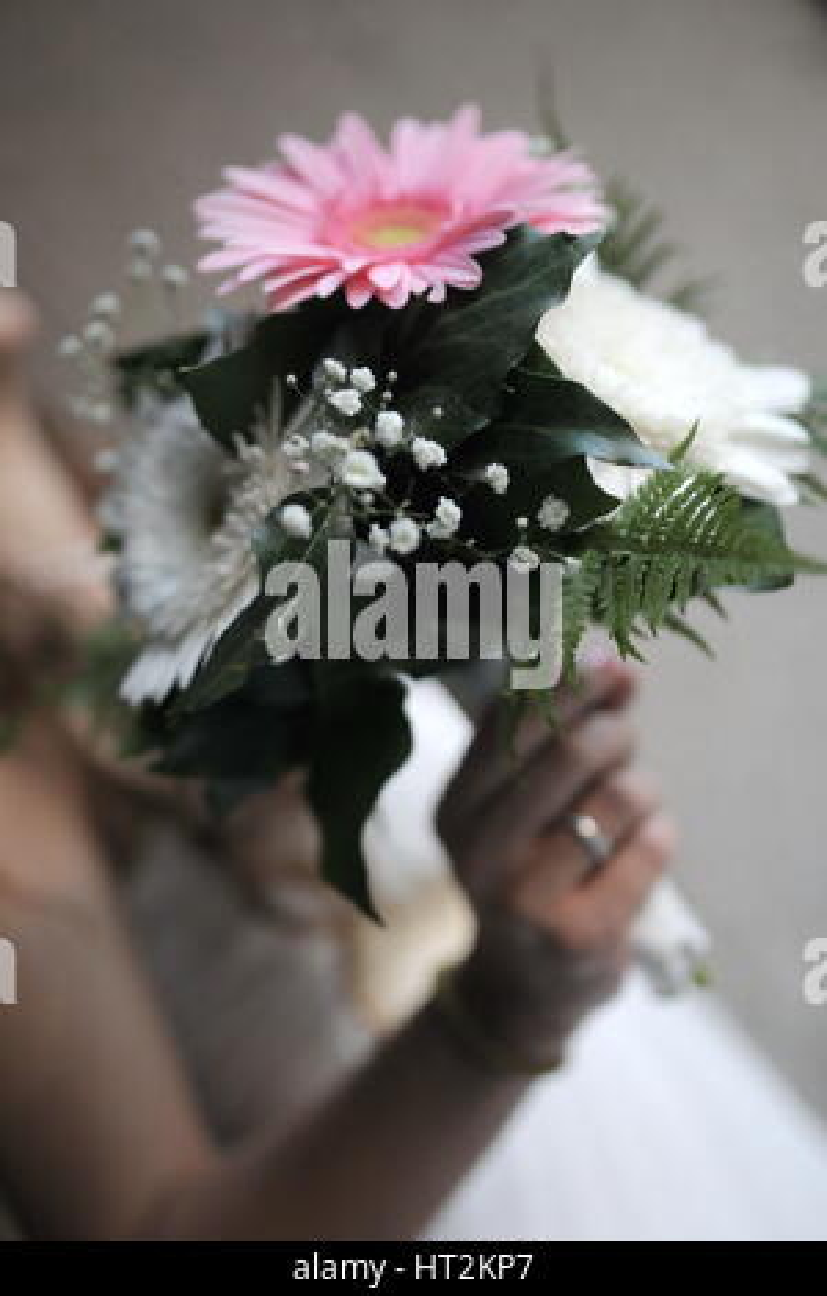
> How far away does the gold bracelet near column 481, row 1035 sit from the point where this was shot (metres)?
Roughly 0.530 m
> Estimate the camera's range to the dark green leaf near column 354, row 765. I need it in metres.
Roughly 0.428 m
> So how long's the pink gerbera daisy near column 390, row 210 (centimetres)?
Roughly 10.9 cm
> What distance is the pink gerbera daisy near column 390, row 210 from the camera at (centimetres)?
Roughly 40.8 cm
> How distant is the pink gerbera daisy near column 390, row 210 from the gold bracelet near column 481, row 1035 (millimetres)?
Roughly 292 mm
